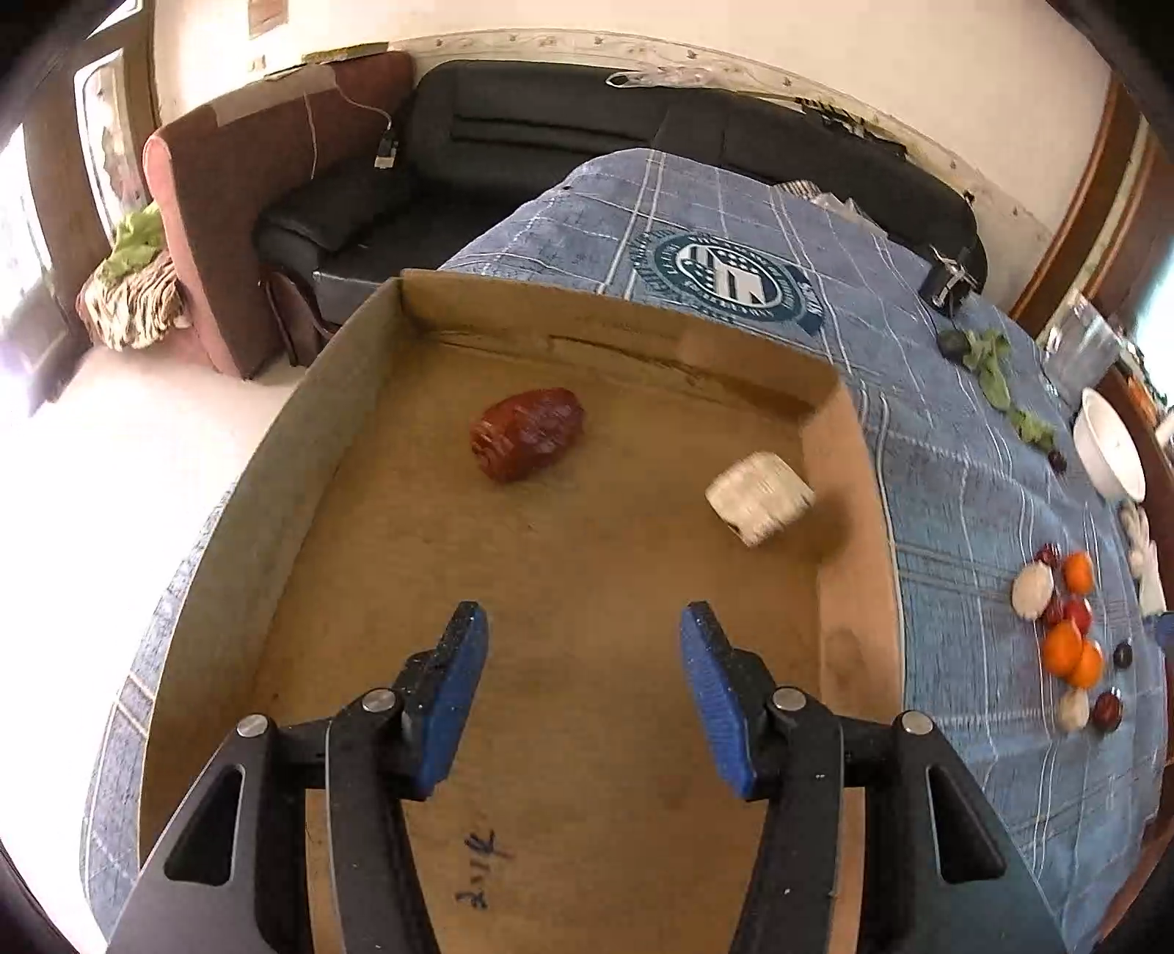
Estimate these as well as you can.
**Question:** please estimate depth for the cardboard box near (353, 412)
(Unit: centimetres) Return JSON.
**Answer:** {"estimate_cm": 15.9}

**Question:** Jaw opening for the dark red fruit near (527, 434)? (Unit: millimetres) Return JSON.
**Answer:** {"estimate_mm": 29}

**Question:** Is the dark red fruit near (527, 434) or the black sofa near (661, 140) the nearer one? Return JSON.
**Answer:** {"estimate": "dark red fruit"}

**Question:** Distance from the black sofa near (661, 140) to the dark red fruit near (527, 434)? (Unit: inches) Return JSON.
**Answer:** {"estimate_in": 48.2}

